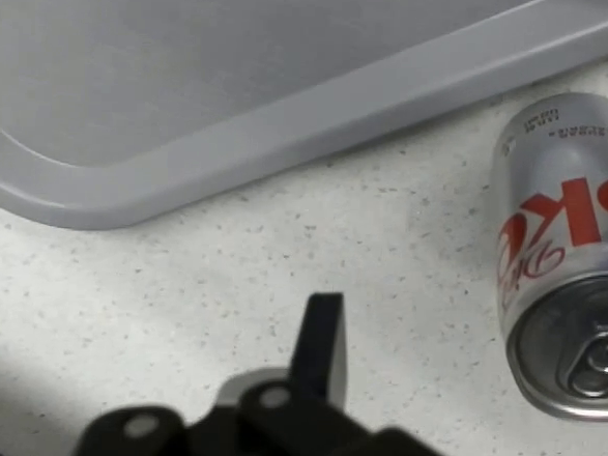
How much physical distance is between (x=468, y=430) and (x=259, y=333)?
0.375 feet

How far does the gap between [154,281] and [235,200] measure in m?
0.060

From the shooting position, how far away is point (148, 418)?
0.112m

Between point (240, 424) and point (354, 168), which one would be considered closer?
point (240, 424)

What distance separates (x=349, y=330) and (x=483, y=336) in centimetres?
6.0

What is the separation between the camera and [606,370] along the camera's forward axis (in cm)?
18.8

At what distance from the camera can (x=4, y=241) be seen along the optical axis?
343mm

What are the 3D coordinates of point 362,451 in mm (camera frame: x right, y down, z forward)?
(7, 28, 93)

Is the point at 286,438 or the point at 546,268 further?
the point at 546,268

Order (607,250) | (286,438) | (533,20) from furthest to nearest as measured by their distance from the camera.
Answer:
(533,20) > (607,250) > (286,438)

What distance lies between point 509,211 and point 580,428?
0.180 meters

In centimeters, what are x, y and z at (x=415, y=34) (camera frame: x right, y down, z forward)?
(3.8, -6.5, 25.1)

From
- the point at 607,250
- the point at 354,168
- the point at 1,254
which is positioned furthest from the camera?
the point at 1,254

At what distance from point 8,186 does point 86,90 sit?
50mm

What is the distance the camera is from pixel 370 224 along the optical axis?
0.995ft

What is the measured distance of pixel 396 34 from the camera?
252 mm

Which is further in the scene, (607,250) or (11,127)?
(11,127)

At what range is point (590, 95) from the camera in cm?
25.0

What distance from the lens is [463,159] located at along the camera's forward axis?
0.279 meters

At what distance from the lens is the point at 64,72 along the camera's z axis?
286mm

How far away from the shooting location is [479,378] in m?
0.343

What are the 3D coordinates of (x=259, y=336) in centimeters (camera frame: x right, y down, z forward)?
(-1.9, 4.9, 35.0)

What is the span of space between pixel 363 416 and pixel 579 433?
10.6 cm
